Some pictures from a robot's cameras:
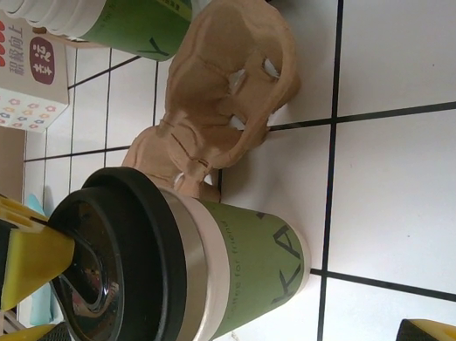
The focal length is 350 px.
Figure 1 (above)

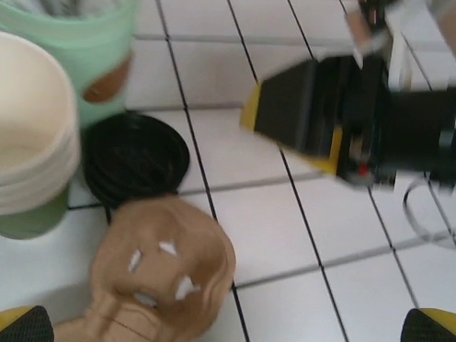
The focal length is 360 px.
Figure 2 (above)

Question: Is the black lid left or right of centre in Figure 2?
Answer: left

